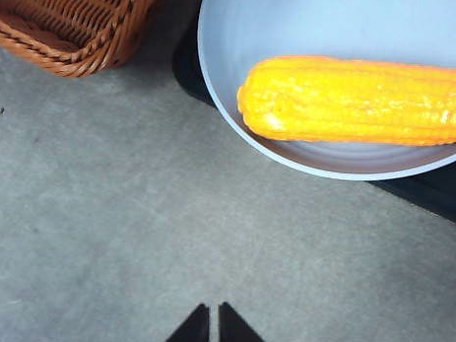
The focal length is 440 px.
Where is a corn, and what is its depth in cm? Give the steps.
Position in the image: (293, 98)
Edge pixels: (373, 141), (376, 62)
Size in pixels = sqrt((376 - 373)^2 + (141 - 62)^2) = 79 px
Real size ≈ 4.2 cm
Distance from the camera = focal length * real size / size in pixels = 440 * 4.2 / 79 = 23.4 cm
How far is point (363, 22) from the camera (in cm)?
28.6
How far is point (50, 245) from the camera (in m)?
0.319
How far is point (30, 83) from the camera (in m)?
0.356
